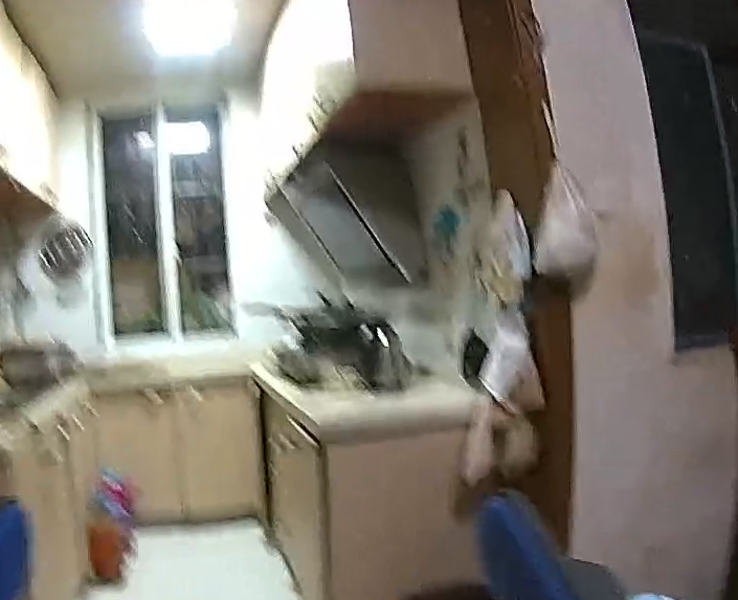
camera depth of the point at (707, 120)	182 cm
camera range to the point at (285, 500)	234 cm
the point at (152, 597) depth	218 cm
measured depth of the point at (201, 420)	294 cm
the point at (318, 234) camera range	287 cm
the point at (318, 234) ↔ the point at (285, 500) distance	118 cm
